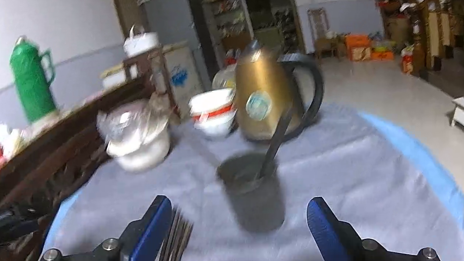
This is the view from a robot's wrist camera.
max dimension of the dark cup ... 0.116 metres
the dark cup width ... 0.066 metres
camera-to-brass kettle distance ... 0.459 metres
sensor-to-dark cup distance ... 0.266 metres
